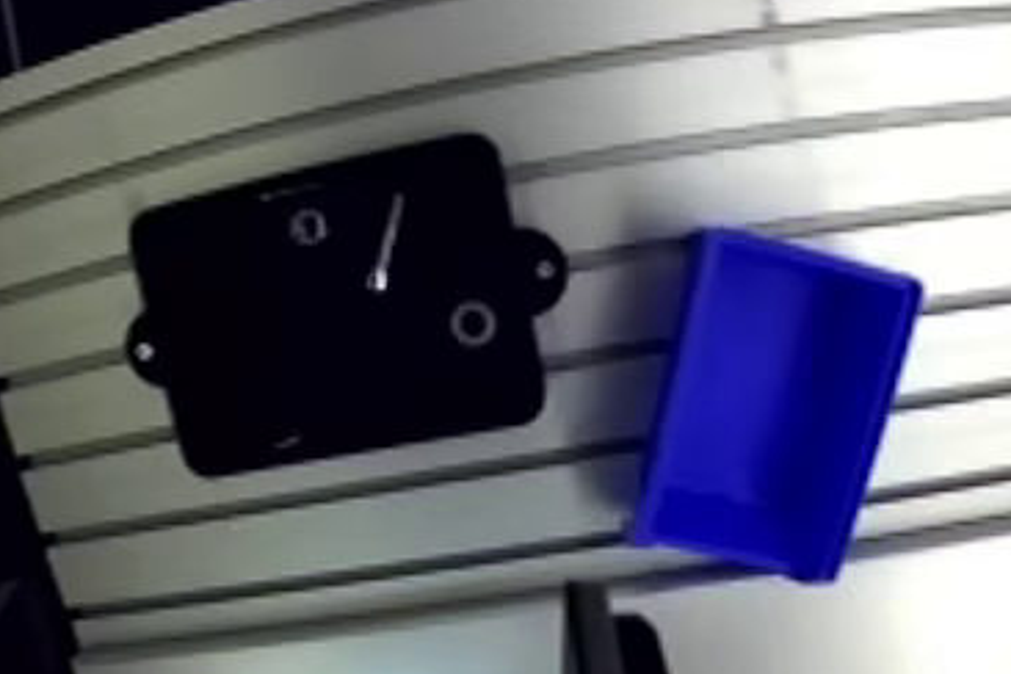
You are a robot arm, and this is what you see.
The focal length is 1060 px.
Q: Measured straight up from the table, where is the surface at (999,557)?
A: Its height is 0.0 cm.
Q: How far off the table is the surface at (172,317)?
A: Its height is 1.5 cm.
